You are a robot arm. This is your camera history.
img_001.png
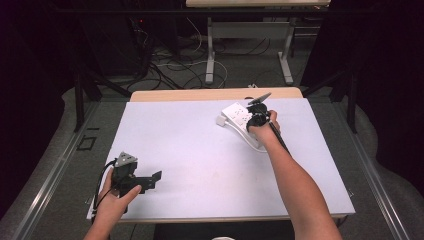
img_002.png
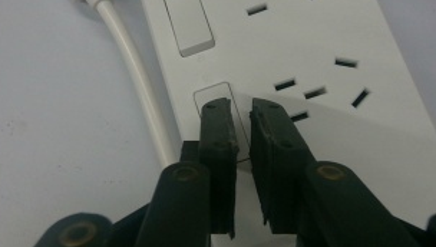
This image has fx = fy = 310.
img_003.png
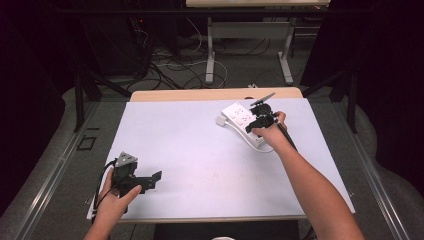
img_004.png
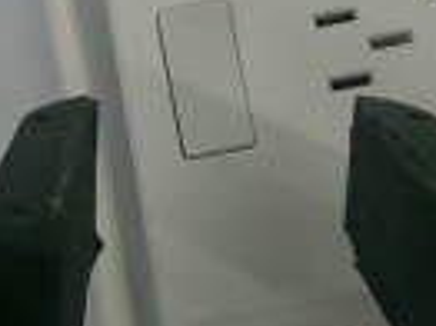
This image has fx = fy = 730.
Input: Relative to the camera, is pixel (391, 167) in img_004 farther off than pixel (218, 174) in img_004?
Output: no
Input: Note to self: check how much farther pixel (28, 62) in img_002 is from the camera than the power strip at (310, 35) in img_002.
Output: 0.040 m
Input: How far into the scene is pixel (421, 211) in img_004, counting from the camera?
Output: 0.081 m
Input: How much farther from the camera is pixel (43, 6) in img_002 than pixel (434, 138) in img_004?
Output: 0.068 m
